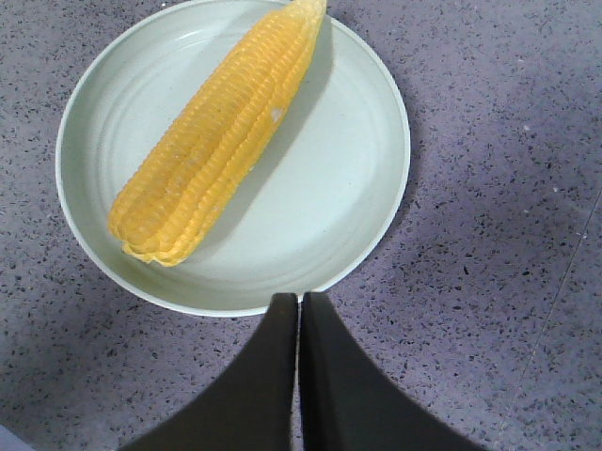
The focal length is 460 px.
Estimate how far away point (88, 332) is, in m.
0.254
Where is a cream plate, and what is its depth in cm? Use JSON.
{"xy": [316, 204], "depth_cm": 27.0}
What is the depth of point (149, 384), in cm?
24.6
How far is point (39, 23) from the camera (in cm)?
31.5
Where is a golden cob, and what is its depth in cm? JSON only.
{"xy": [181, 190], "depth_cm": 22.6}
